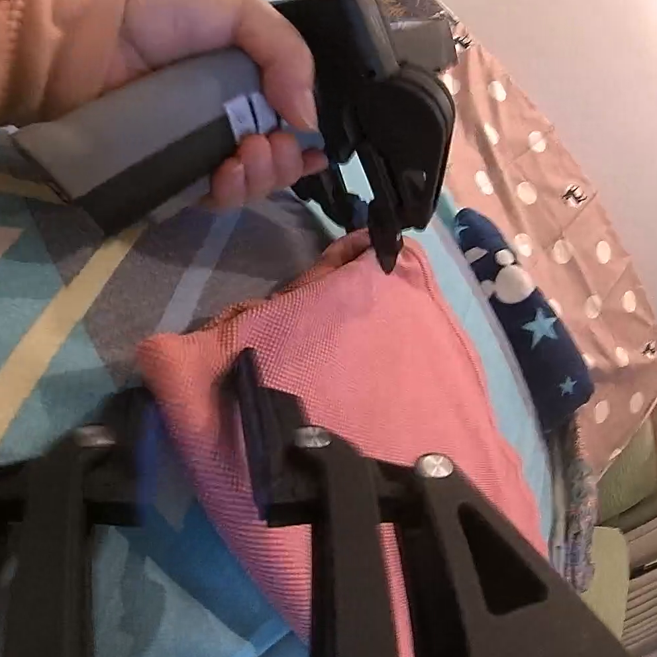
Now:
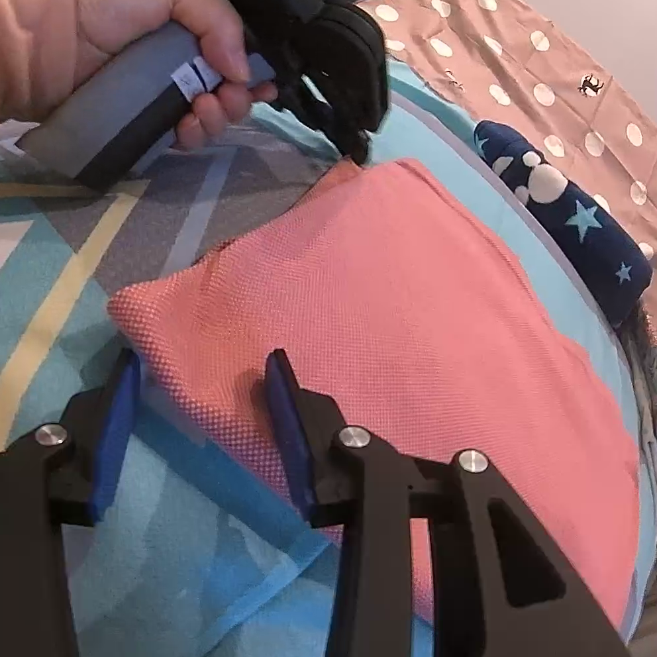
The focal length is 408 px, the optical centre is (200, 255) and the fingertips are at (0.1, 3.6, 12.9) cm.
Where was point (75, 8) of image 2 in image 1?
[124, 8]
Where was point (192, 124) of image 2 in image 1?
[233, 171]
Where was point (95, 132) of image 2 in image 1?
[121, 147]
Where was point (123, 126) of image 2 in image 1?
[156, 150]
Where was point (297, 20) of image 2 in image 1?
[371, 75]
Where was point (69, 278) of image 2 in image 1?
[56, 314]
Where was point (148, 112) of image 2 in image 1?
[189, 142]
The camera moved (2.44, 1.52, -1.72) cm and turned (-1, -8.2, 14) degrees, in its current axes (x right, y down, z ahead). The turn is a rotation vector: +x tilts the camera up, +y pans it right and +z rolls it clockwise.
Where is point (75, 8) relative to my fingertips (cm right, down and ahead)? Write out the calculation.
Match in image 1: (124, 8)
Lens distortion: too large to triangulate
Estimated depth: about 12.6 cm
Right of the camera: about -4.6 cm
Down from the camera: about -9.1 cm
Offset = (right, down, depth) - fingertips = (-4.6, -9.1, 12.6) - (0.1, 3.6, 12.9) = (-4.7, -12.7, -0.3) cm
Between the fingers? no
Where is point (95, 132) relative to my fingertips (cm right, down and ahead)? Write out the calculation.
Match in image 1: (121, 147)
Lens distortion: small
Without the rotation = (121, 147) rotated by (1, 8.2, -14) degrees = (156, 157)
Parallax in x = 156 - 95 = 61 px
Pixels from centre = 156 - 200 = -44 px
Depth = (focal length * move right - pixels from centre * move ahead) / parallax = (408 * 2.44 - (-44) * (-1.72)) / 61 = (995.52 - 75.68) / 61 = 919.84 / 61 = 15.1 cm
Right of the camera: about -4.1 cm
Down from the camera: about -4.8 cm
Offset = (right, down, depth) - fingertips = (-4.1, -4.8, 15.1) - (0.1, 3.6, 12.9) = (-4.2, -8.4, 2.2) cm
Between the fingers? no
